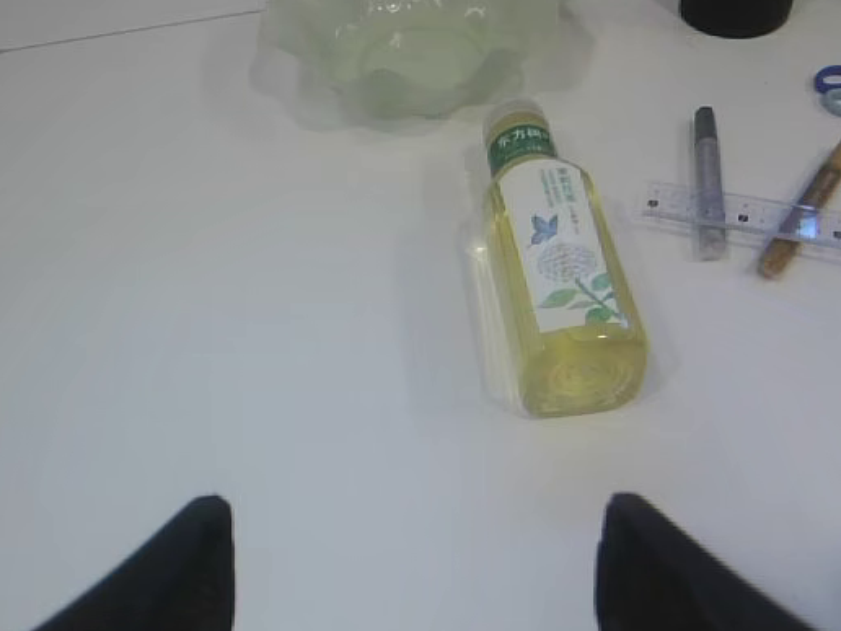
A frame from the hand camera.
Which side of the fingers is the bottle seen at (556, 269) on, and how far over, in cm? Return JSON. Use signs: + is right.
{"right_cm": 7.2}

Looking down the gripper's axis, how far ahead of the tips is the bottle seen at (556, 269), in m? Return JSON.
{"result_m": 0.277}

